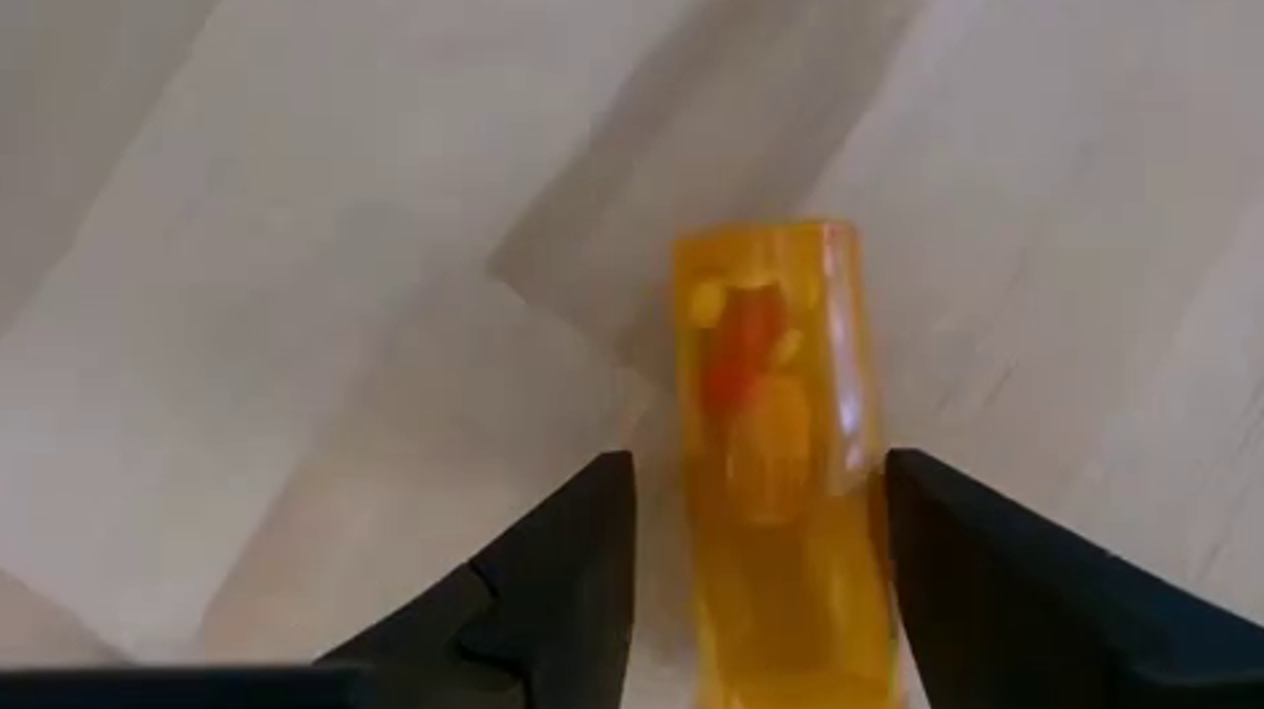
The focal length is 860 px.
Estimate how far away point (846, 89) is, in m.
0.11
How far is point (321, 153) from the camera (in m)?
0.11
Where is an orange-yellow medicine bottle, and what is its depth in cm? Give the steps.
Pixel: (782, 470)
Edge pixels: (692, 532), (882, 506)
Size in the image = √((882 - 692)² + (532 - 506)²) = 192 px
Actual size ≈ 2.3 cm
Distance = focal length × actual size / size in the image = 860 × 2.3 / 192 = 10.3 cm
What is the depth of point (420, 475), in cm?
11.3
